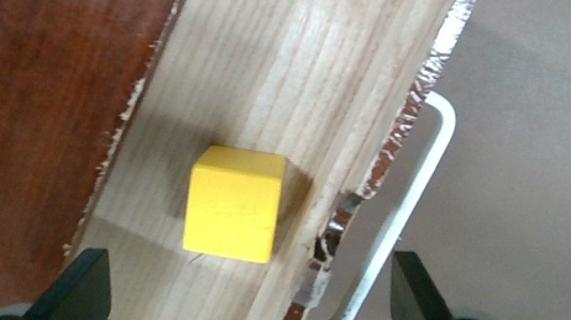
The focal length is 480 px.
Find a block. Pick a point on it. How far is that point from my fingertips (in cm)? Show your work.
Where the fingertips would meet: pixel (250, 276), depth ~ 16.4 cm
Block: pixel (236, 203), depth ~ 25.7 cm
Ahead = object depth - fingertip depth = 25.7 - 16.4 = 9.3 cm
Right of the fingertips ~ -1.3 cm
Down from the fingertips ~ -0.4 cm
Straight-line distance = sqrt(ahead**2 + right**2 + down**2) = sqrt(9.3**2 + (-1.3)**2 + (-0.4)**2) = 9.4 cm
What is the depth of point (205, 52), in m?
0.299
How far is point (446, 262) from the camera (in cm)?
42.3
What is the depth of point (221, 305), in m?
0.317
